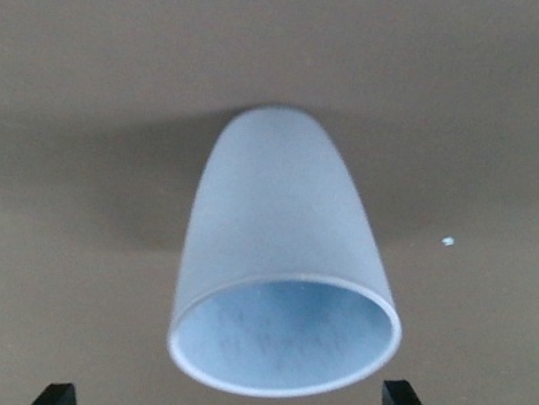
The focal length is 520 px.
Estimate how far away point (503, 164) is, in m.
0.265
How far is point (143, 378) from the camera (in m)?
0.406
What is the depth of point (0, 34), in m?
0.208
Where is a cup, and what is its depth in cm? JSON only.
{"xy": [280, 273], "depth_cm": 15.8}
